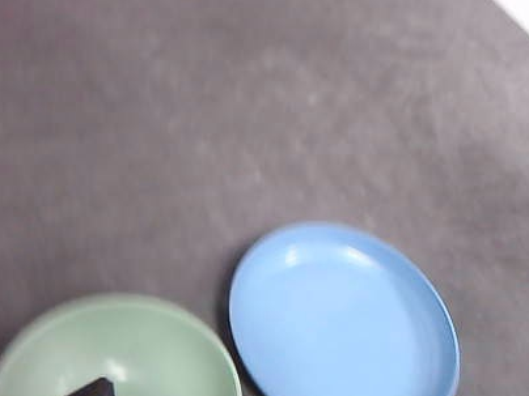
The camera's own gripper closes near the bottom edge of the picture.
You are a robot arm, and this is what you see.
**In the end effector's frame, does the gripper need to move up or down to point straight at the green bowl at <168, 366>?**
down

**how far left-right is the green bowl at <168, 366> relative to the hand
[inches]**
left 4.5 inches

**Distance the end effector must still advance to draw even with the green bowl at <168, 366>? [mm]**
about 244 millimeters

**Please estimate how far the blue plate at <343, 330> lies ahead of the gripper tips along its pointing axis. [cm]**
about 33.2 centimeters

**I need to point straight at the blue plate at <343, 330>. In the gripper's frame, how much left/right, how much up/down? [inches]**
right 0.2 inches / down 6.5 inches

